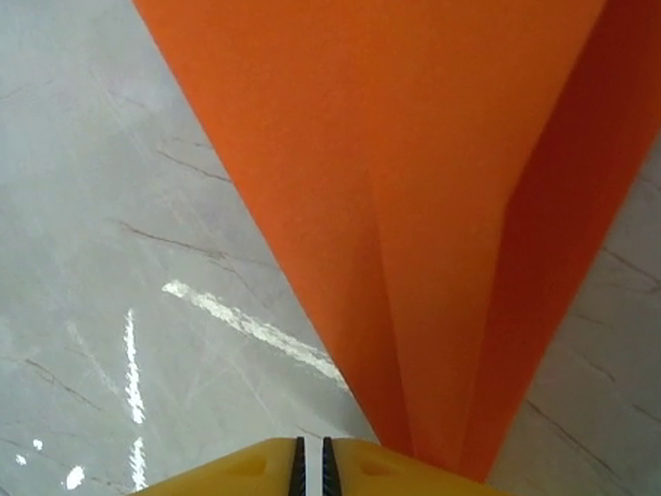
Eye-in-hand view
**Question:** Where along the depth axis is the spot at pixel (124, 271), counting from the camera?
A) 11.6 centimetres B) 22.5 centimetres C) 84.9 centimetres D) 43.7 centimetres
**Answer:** A

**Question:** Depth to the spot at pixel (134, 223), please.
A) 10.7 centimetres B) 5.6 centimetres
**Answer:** A

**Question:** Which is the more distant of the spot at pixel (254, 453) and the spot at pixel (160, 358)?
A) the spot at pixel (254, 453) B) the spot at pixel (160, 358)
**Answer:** B

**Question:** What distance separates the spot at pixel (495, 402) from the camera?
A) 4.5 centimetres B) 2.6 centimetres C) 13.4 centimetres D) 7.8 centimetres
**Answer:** D

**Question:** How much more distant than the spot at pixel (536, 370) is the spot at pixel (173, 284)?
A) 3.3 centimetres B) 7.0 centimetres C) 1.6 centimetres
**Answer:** A

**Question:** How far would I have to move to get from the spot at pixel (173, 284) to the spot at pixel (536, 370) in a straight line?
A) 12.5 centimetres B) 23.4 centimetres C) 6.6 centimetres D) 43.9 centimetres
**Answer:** C

